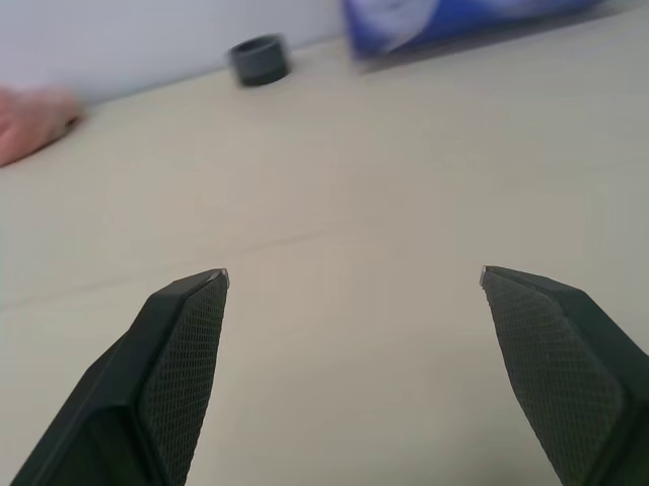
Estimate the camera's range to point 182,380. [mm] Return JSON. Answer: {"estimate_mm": 70}
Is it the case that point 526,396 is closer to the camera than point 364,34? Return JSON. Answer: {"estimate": true}
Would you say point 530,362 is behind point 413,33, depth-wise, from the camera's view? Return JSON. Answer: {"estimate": false}
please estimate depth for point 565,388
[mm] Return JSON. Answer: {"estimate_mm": 68}
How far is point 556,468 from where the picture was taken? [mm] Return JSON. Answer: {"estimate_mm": 72}
